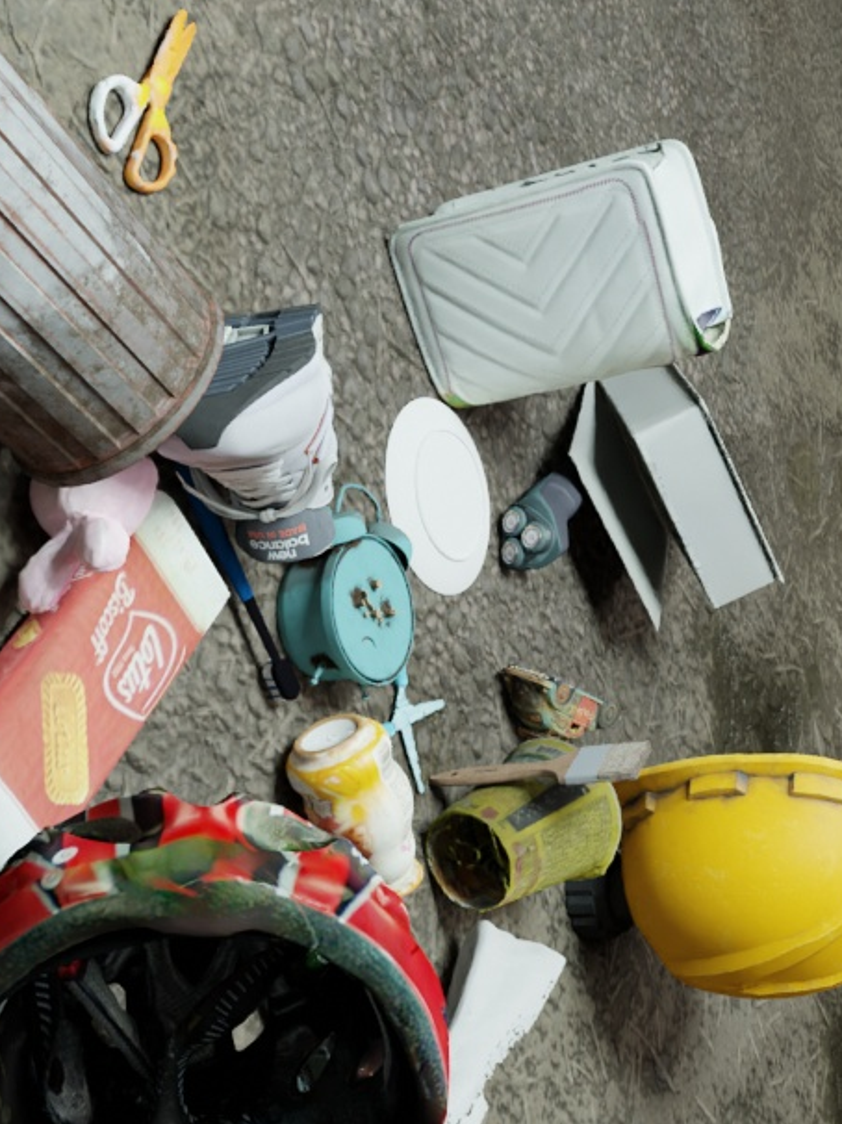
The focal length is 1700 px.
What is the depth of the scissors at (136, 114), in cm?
93.7
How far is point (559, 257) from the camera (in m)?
1.084
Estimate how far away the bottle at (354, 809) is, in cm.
97.8
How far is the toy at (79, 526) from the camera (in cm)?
81.2
